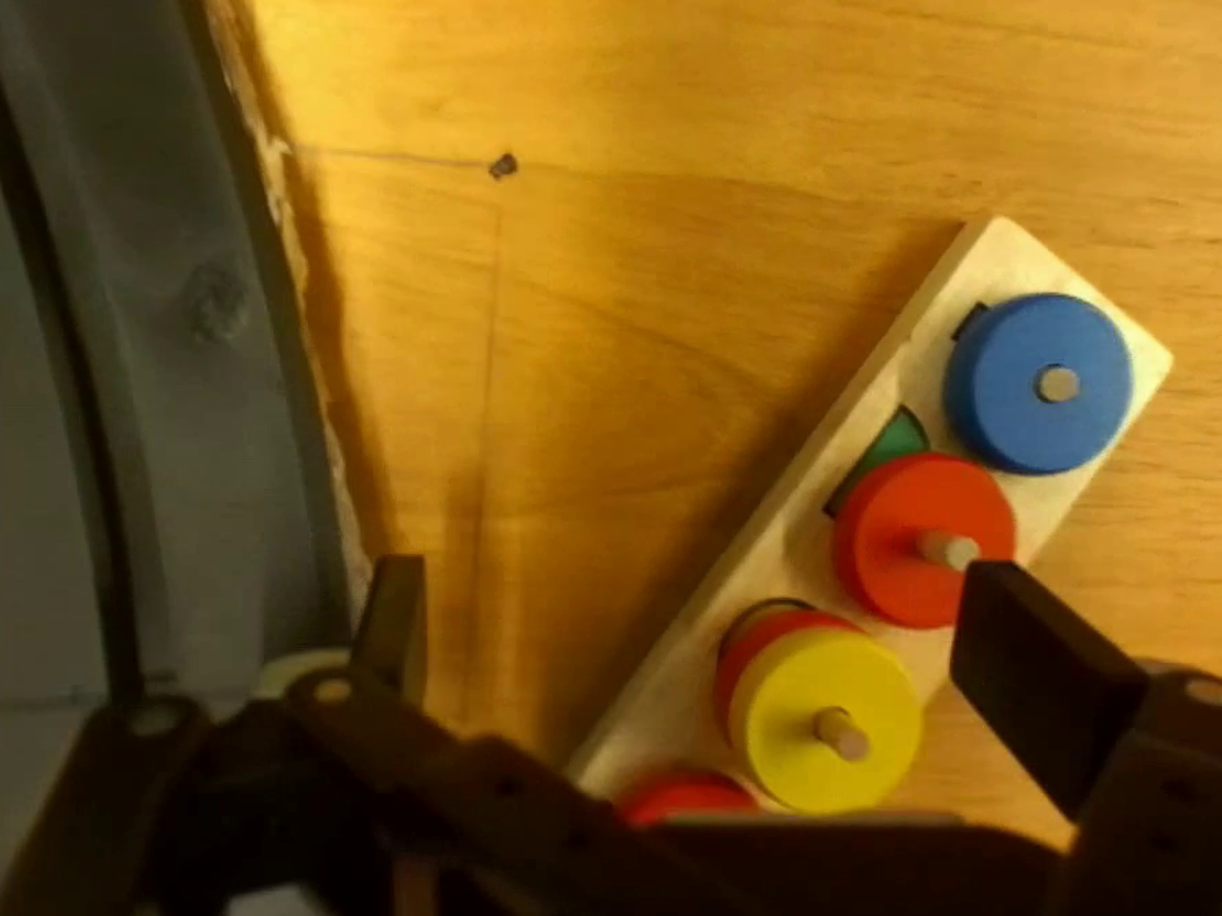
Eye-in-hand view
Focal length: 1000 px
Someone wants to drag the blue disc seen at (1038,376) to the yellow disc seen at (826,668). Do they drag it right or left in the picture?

left

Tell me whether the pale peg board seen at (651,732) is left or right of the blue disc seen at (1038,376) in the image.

left

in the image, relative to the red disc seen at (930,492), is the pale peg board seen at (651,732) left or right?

left

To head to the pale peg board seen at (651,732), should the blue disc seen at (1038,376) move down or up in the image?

down

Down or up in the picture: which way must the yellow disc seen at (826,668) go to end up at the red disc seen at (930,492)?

up

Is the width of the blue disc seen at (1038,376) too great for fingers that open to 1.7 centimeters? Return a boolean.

true

